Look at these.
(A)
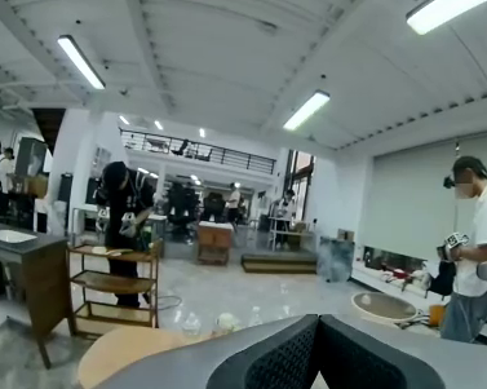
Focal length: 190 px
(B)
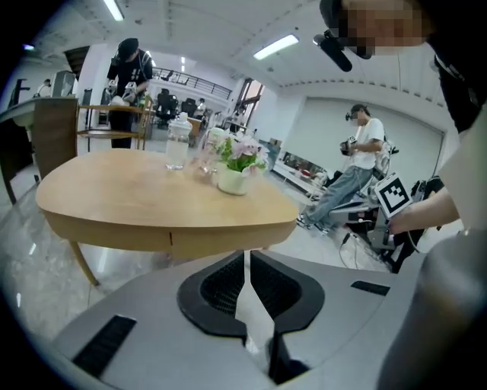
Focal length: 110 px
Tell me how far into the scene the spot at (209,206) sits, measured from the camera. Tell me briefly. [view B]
About 0.27 m from the camera.
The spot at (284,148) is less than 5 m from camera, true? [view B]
yes
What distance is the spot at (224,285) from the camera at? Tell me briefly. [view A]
Looks like 2.63 m.
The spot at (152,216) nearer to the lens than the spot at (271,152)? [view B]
yes
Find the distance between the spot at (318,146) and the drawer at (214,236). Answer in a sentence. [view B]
I get 3.10 m.
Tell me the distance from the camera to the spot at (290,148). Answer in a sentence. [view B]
It's 3.05 m away.
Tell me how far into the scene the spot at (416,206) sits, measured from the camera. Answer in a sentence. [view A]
I'd say 2.10 m.
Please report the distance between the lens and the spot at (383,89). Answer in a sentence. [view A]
It's about 1.85 m away.
